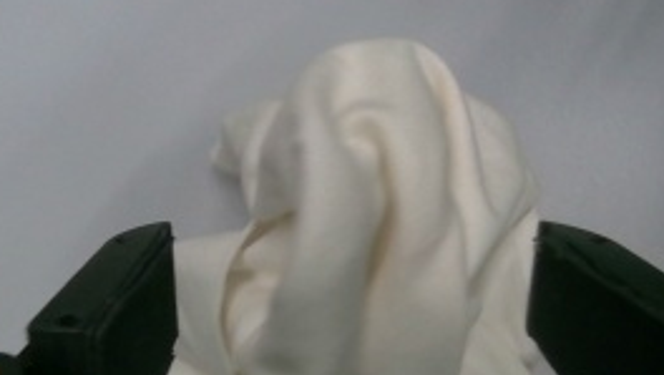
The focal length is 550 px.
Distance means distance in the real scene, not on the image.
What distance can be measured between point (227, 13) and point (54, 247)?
0.534 feet

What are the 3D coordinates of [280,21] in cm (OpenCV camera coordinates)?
(-3.0, -9.5, 32.0)

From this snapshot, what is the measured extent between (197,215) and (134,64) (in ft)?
0.328

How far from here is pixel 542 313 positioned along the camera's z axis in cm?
9.6

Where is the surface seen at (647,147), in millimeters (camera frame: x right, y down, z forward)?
(163, -20, 295)

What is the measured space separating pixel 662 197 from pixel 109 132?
0.285m

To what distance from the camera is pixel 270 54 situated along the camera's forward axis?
0.310 m

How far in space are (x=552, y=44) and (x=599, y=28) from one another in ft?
0.100

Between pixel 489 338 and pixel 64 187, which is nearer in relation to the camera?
pixel 489 338

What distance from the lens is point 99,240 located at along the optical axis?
0.855ft

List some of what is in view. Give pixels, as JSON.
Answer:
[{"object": "cloth", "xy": [365, 275]}]

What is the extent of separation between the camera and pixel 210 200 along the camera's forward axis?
0.893 feet

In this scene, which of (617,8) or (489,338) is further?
(617,8)

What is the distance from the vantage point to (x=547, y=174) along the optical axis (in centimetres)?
28.6

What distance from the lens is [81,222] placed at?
0.264 m

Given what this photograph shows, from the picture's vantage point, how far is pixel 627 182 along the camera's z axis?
286 mm

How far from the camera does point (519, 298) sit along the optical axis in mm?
246
